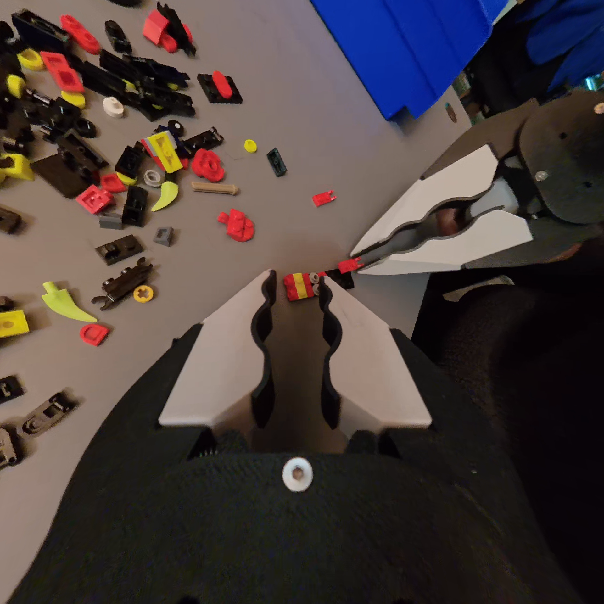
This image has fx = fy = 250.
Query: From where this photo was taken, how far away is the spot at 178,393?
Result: 7.0 cm
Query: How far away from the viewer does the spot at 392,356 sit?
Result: 8.2 cm
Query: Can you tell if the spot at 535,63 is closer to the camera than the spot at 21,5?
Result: Nope
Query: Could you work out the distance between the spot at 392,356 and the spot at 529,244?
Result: 13.6 cm
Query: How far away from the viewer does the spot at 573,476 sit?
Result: 14.5 cm
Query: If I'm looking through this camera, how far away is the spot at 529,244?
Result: 15.1 cm
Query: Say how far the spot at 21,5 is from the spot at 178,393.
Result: 18.7 cm
